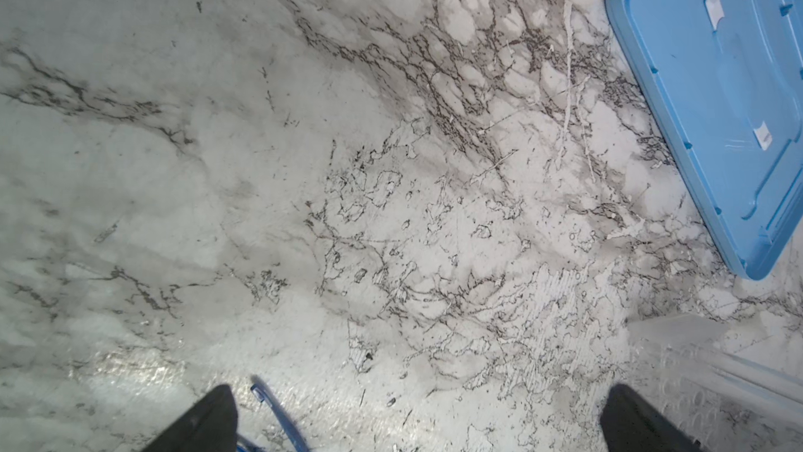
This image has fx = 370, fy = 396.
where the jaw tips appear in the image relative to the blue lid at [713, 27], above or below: Below
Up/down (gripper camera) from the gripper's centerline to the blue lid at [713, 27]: Up
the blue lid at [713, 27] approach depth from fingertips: 31.4 cm
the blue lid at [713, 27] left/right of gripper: Right
